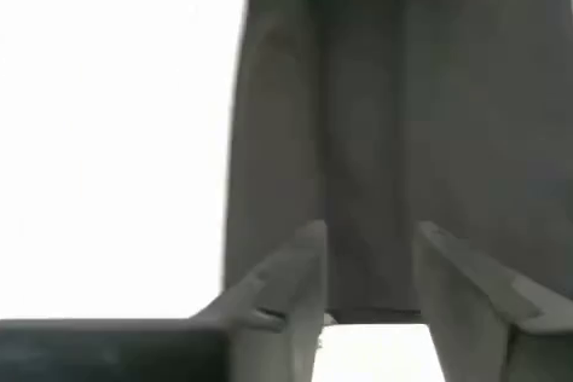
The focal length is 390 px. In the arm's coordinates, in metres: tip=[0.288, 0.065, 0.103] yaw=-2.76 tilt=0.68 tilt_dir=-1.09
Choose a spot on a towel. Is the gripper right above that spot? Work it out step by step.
Towel: at (417, 128)
Going straight down, the gripper lands at: (369, 262)
Offset right in the picture ≈ 0.030 m
Offset up in the picture ≈ 0.076 m
Picture right, in the arm's axes = (cos(yaw), sin(yaw)) = (cos(-2.76), sin(-2.76)) = (-0.928, -0.372)
Picture up, in the arm's axes = (-sin(yaw), cos(yaw)) = (0.372, -0.928)
Move = offset right · picture right + offset up · picture up = 0.030 · (-0.928, -0.372) + 0.076 · (0.372, -0.928) = (0.000, -0.082) m
New position = tip + move = (0.288, 0.065) + (0.000, -0.082) = (0.288, -0.017) m
Length of the move = √(0.000² + (-0.082)²) = 0.082 m
Lined up (within 0.02 m)? 0.082 ≥ 0.02, so no
